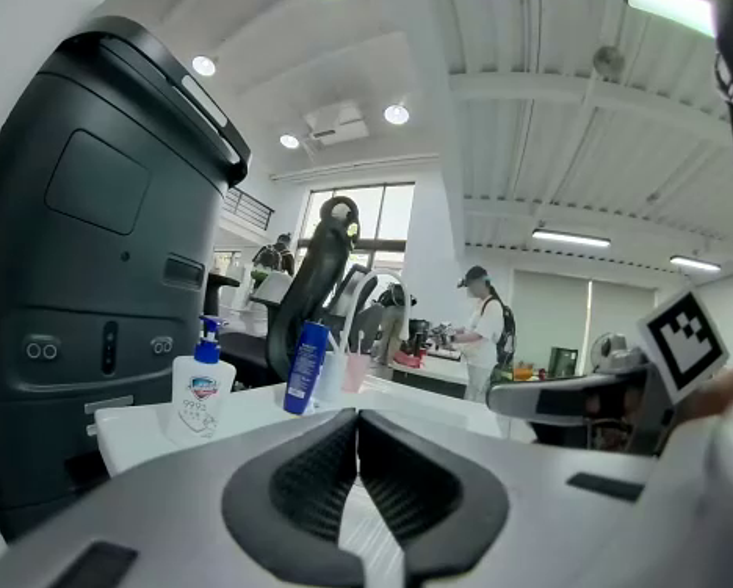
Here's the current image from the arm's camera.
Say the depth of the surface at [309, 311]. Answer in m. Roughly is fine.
0.93

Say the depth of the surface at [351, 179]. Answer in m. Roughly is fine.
6.02

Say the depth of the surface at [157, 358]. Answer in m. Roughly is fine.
0.37

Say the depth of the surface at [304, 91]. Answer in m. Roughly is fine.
3.78

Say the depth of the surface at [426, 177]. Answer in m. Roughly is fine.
5.18

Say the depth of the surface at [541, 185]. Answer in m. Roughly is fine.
2.45

